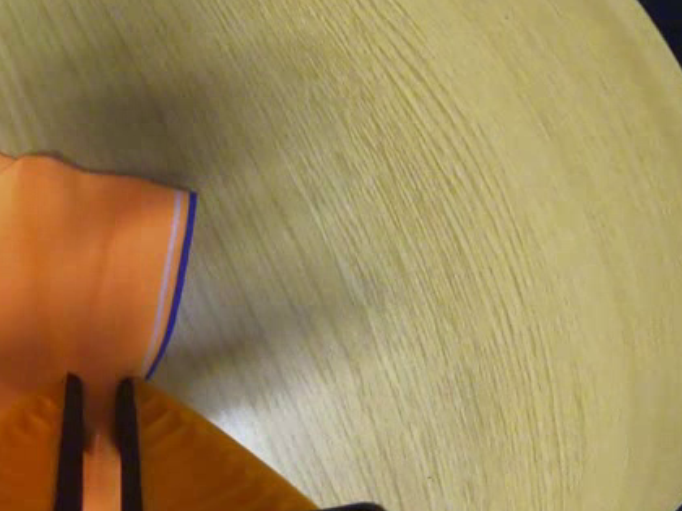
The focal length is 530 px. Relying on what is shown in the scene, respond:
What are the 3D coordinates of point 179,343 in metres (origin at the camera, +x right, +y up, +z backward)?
(-0.049, -0.032, -0.158)

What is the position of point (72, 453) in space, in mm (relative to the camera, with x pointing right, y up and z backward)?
(-53, -53, -98)

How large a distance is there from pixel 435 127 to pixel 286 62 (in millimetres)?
68

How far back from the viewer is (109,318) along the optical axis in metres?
0.138

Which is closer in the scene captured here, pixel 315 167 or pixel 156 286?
pixel 156 286

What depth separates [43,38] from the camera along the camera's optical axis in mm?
144

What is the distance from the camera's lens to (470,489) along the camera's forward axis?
20.7 cm

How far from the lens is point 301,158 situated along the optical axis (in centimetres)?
18.1

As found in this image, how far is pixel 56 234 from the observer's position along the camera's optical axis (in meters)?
0.134

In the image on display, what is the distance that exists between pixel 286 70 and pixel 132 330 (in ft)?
0.386

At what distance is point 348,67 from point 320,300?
0.100 meters

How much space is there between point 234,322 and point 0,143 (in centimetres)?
10.3

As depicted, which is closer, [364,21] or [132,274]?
[132,274]

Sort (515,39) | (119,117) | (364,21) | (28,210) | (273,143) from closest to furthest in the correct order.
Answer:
(28,210) → (119,117) → (273,143) → (364,21) → (515,39)

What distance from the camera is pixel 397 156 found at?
199mm

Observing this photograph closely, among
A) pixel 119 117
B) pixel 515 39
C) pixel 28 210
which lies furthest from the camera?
pixel 515 39

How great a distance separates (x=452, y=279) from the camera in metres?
0.204

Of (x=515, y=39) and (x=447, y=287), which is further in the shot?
(x=515, y=39)

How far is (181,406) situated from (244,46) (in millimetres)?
141

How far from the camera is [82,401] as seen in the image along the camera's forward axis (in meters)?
0.120

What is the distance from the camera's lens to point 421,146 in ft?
0.669

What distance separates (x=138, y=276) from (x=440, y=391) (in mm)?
128

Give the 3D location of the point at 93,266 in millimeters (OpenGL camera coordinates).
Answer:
(-70, -5, -136)
